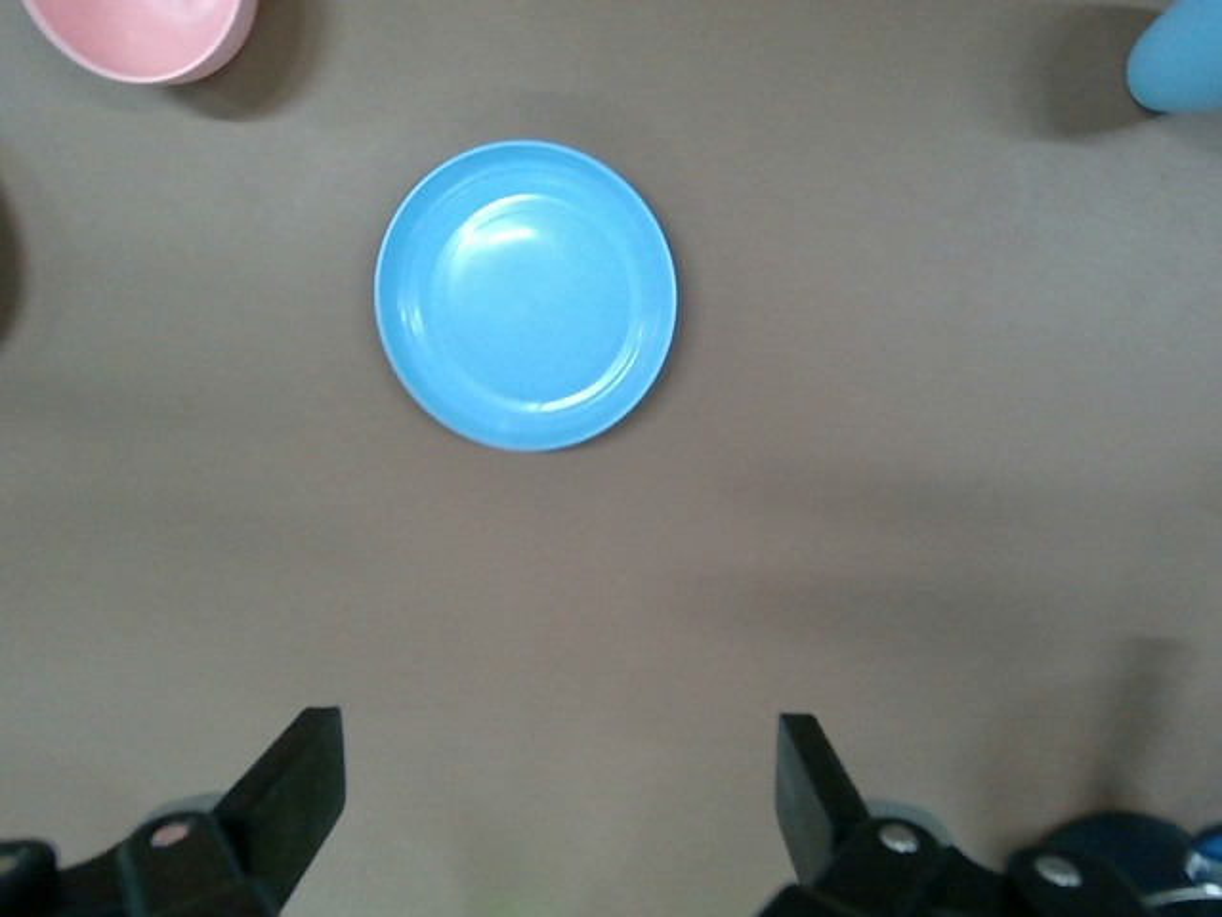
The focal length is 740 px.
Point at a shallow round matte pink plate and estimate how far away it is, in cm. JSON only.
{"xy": [163, 42], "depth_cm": 47.2}
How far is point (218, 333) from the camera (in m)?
0.522
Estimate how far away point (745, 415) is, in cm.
52.0
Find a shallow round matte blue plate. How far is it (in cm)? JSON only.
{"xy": [524, 285], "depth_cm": 50.2}
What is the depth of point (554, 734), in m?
0.582
